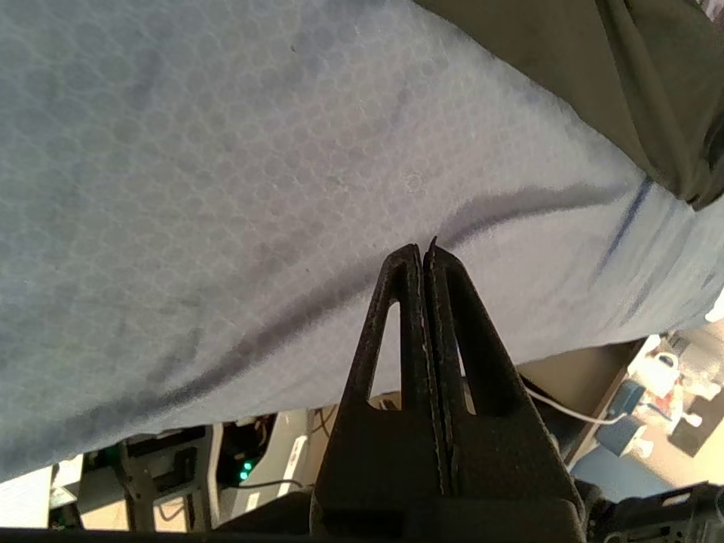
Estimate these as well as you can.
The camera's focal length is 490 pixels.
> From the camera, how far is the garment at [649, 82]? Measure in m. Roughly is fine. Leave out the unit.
0.28
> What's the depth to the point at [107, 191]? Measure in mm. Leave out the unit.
140
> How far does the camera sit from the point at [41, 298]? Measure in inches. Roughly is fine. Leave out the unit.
6
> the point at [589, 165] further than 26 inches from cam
no
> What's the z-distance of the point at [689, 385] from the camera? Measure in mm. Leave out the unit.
1369
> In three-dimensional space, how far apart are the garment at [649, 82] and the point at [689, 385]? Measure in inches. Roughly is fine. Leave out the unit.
55
